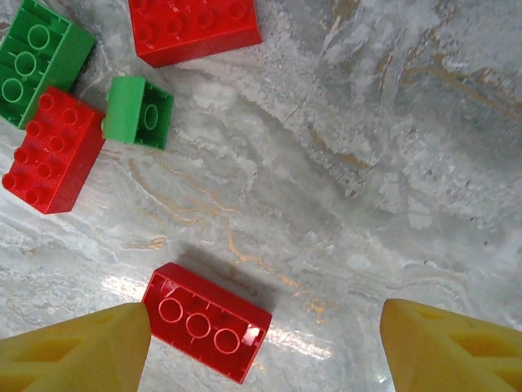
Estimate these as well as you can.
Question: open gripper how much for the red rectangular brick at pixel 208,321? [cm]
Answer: 3.6cm

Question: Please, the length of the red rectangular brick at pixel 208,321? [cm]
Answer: 6.4cm

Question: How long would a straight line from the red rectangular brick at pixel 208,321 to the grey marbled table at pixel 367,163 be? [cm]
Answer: 11.3cm

